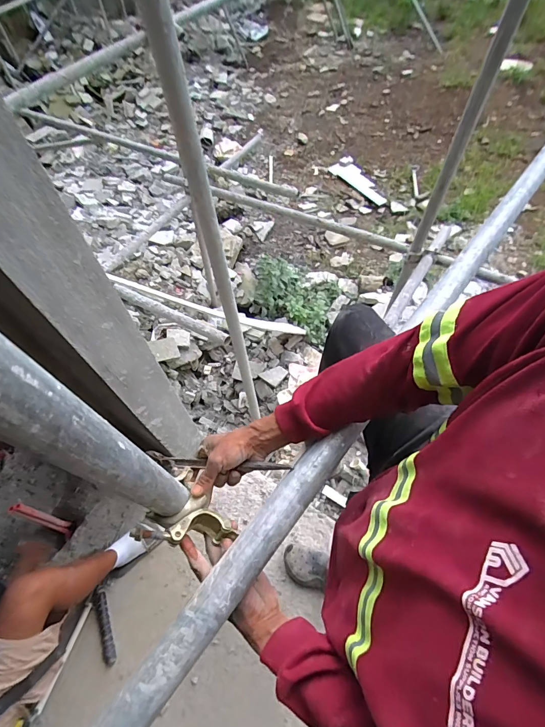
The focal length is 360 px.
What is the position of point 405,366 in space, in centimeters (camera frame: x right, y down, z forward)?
(15.6, 0.4, 42.3)

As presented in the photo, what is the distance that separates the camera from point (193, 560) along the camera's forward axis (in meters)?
0.485

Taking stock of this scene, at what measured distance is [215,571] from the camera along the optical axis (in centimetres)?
42.1

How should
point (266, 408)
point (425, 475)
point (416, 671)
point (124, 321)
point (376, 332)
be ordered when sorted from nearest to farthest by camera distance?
point (416, 671) → point (425, 475) → point (376, 332) → point (124, 321) → point (266, 408)

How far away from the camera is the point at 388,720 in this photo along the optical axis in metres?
0.213

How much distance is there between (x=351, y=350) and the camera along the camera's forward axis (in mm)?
655

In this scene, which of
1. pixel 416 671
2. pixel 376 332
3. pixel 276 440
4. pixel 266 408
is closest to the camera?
pixel 416 671

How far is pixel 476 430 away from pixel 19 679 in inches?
44.68

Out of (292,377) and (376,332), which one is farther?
(292,377)

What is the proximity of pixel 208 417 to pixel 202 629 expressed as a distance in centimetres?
244.1

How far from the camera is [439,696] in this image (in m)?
0.179

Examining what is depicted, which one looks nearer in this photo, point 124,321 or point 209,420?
point 124,321

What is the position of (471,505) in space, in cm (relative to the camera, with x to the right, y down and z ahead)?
(13.2, 9.5, 24.0)

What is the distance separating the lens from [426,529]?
0.276 m

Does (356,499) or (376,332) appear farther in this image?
(376,332)

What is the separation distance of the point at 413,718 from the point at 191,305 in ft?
6.766

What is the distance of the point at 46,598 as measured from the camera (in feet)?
2.772

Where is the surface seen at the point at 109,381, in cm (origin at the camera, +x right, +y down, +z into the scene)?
(-37.8, 4.1, 81.4)

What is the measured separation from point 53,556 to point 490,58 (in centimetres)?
206.7

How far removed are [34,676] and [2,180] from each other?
1.081 metres

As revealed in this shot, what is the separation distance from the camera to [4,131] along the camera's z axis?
439 millimetres

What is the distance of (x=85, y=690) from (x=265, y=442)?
117.6 cm

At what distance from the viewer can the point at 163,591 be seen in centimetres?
120.7
